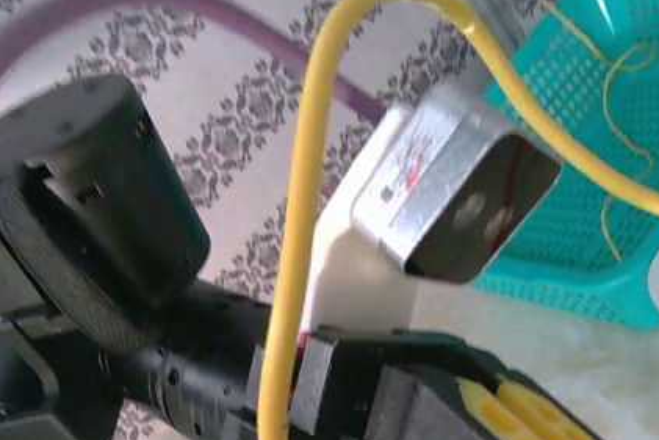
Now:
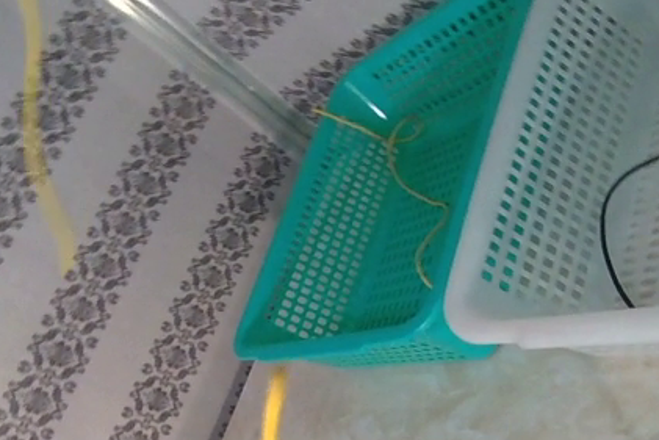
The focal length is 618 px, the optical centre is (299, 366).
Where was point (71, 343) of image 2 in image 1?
[207, 174]
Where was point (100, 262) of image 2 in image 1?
[259, 100]
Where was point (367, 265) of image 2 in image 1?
hidden
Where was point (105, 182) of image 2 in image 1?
[289, 15]
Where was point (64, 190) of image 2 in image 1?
[248, 10]
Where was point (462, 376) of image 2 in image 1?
[610, 340]
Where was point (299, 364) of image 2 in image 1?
hidden
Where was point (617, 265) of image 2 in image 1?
out of view
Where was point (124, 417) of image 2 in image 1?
[233, 263]
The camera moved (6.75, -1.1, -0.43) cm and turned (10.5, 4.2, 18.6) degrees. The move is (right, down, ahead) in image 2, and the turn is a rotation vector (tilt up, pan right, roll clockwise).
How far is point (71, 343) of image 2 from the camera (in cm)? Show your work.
Match in image 1: (207, 174)
Lens distortion: small
With the camera's turn undone = (207, 174) rotated by (-10.5, -4.2, -18.6) degrees = (127, 334)
Parallax in x = 127 - 71 = 56 px
Pixels from centre = 127 - 299 = -172 px
Depth = (focal length * move right - pixels from centre * move ahead) / parallax = (618 * 6.75 - (-172) * (-0.43)) / 56 = (4171.5 - 73.96) / 56 = 4097.54 / 56 = 73.2 cm
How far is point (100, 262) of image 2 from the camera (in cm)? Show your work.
Match in image 1: (259, 100)
Lens distortion: small
With the camera's turn undone = (259, 100) rotated by (-10.5, -4.2, -18.6) degrees = (156, 254)
Parallax in x = 156 - 100 = 56 px
Pixels from centre = 156 - 299 = -143 px
Depth = (focal length * move right - pixels from centre * move ahead) / parallax = (618 * 6.75 - (-143) * (-0.43)) / 56 = (4171.5 - 61.49) / 56 = 4110.01 / 56 = 73.4 cm
